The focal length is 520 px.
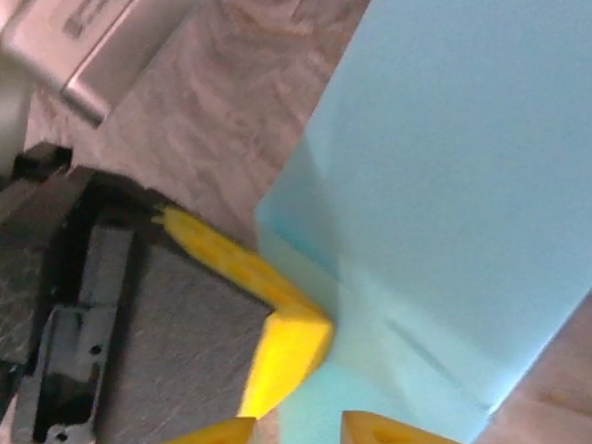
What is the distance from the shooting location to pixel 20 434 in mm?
125

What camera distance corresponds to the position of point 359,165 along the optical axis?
0.16 m

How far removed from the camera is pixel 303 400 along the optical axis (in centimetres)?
16.6

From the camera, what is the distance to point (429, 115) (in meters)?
0.15

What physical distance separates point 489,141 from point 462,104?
0.01 m

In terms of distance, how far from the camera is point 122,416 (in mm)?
124

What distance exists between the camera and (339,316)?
16.2 cm

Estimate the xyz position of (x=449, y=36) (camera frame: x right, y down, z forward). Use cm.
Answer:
(4.4, -5.3, 14.9)

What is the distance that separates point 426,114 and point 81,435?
128mm

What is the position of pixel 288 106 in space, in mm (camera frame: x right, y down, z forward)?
(-3, -40, 181)

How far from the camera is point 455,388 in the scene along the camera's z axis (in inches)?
5.45

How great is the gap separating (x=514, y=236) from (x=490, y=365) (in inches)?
1.34

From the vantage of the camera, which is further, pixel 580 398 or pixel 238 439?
pixel 580 398

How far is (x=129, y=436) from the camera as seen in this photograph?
0.413 ft

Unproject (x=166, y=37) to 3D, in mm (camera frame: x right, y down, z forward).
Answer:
(-27, -39, 110)

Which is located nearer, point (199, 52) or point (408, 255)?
point (408, 255)

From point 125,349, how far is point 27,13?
0.242 ft

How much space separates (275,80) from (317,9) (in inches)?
1.07

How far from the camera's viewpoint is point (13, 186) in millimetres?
119

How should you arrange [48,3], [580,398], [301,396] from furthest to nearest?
[301,396] > [580,398] > [48,3]

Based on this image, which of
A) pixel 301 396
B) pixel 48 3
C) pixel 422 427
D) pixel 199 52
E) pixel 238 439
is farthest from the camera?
pixel 199 52

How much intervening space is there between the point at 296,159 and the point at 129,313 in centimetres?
8.2

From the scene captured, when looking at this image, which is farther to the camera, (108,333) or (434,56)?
(434,56)
